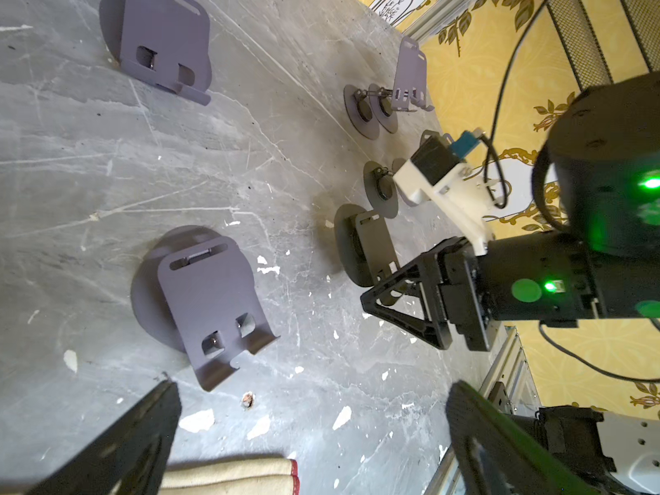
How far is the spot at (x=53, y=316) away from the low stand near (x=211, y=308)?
They're about 80 millimetres apart.
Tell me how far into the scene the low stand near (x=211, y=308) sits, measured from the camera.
It's roughly 180 millimetres from the lens.
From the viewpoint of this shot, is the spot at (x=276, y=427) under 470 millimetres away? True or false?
True.
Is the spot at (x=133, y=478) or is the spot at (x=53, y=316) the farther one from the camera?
That would be the spot at (x=53, y=316).
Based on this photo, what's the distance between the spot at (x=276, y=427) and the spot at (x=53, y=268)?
Roughly 179 millimetres in a straight line.
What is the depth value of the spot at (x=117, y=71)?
I'd say 185 millimetres.
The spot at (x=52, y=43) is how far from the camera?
About 160 millimetres from the camera.
